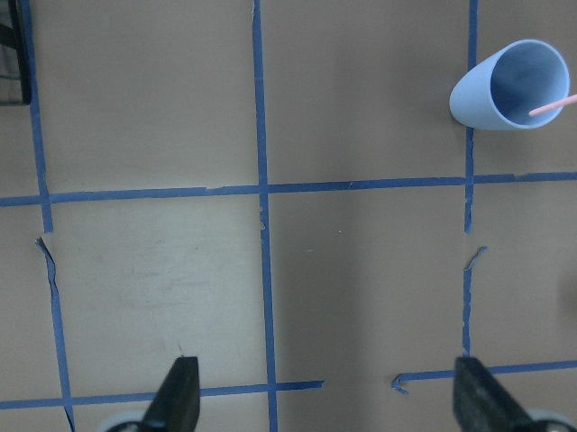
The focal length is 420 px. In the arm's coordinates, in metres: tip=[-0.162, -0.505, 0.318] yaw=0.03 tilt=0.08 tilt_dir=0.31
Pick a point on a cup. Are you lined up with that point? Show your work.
Cup: at (524, 76)
Spot straight below the gripper: (283, 241)
Gap right in the picture ≈ 0.247 m
Gap up in the picture ≈ 0.171 m
Picture right, in the arm's axes = (cos(yaw), sin(yaw)) = (cos(0.03), sin(0.03)) = (1.000, 0.030)
Picture up, in the arm's axes = (-sin(yaw), cos(yaw)) = (-0.030, 1.000)
Move = gap right × picture right + gap up × picture up = 0.247 × (1.000, 0.030) + 0.171 × (-0.030, 1.000) = (0.242, 0.178) m
New position = tip + move = (-0.162, -0.505) + (0.242, 0.178) = (0.080, -0.327) m
Distance to move = √(0.242² + 0.178²) = 0.300 m
Lined up (within 0.02 m)? 0.300 ≥ 0.02, so no
